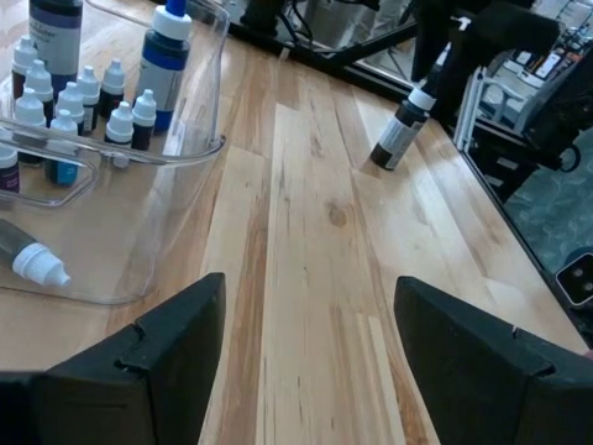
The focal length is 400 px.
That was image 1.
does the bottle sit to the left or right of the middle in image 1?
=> left
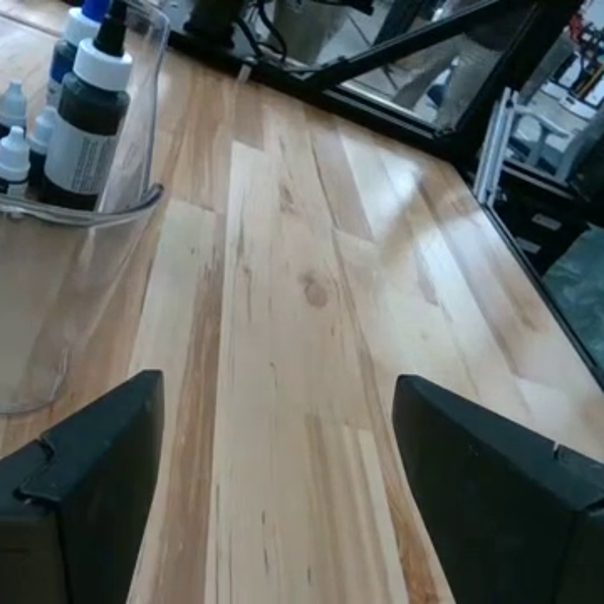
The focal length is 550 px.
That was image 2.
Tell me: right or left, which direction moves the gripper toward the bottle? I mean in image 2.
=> left
